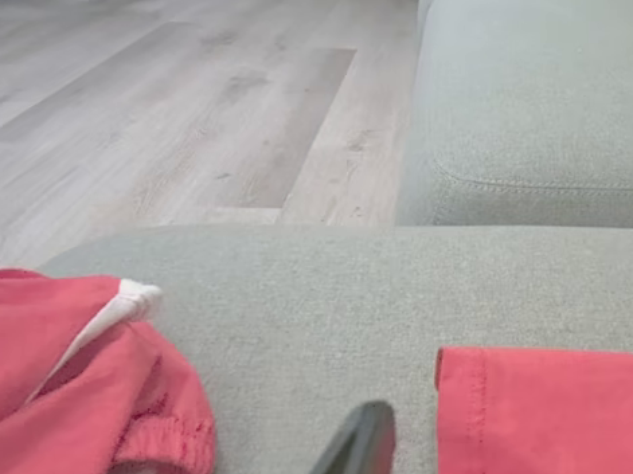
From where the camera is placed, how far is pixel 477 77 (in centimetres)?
81.9

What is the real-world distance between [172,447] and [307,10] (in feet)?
9.69

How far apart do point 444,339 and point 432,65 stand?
70.7 centimetres

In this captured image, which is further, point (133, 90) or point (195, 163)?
point (133, 90)

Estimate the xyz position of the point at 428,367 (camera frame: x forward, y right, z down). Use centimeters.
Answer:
(30.5, 5.0, 6.0)

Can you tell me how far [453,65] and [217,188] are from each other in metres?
0.70

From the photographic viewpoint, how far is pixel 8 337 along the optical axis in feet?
0.84

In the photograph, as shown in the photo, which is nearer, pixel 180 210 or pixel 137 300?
pixel 137 300

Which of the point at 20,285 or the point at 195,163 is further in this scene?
the point at 195,163

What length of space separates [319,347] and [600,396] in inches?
5.62

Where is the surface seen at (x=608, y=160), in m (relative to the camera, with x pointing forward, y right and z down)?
(0.600, 0.271, -0.079)

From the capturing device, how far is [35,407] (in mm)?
247

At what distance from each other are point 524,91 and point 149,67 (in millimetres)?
1729

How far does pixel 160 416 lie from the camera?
0.871ft

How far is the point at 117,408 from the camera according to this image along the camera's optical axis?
251mm

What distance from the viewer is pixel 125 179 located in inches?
60.96

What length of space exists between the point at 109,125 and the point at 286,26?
1.13 meters

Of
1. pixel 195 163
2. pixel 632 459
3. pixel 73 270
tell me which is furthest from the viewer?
pixel 195 163

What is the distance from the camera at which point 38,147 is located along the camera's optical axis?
1.73 metres

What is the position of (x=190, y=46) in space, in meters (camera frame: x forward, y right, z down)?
(2.502, -0.382, -0.609)

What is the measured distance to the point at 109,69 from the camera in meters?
2.30

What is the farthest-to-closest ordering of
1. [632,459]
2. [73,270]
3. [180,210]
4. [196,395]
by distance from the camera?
[180,210] > [73,270] > [196,395] > [632,459]

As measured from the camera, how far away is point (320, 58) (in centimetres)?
234.8
